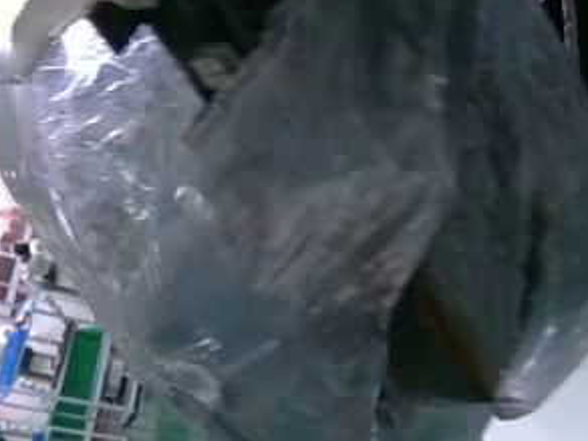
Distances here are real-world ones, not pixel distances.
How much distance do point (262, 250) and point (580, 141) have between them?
0.269 ft

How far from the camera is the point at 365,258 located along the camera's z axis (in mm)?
168

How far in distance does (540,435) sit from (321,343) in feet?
1.568

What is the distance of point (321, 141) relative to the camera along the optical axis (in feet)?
0.549

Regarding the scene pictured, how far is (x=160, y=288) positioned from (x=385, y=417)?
0.063m

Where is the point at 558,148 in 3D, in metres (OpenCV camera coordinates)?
(0.063, -0.017, 0.189)

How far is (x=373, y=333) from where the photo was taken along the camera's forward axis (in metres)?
0.173

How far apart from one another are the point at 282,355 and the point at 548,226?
0.234 feet

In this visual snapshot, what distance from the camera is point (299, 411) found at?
178mm

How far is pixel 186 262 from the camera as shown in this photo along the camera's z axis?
6.95 inches

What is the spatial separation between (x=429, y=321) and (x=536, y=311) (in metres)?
0.027

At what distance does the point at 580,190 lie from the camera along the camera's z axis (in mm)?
190

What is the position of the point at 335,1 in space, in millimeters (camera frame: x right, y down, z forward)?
(8, -44, 163)

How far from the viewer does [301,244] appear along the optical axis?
0.170m

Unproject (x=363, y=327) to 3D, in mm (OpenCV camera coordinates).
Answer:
(15, 24, 172)

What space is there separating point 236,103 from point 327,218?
0.030 metres

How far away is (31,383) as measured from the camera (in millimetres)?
6218

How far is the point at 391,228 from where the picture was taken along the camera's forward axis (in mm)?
166
